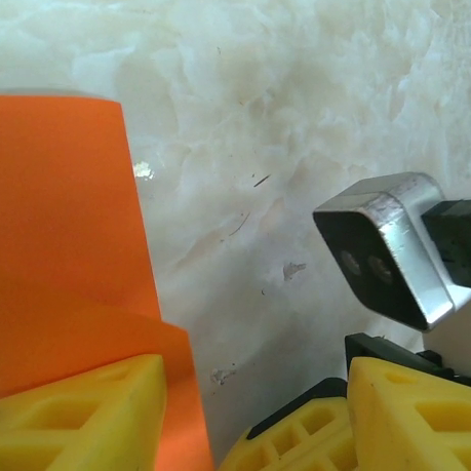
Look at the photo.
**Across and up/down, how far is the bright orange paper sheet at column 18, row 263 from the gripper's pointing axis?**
2.1 in to the left and 1.0 in up

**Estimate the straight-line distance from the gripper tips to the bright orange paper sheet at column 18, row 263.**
~2.4 in

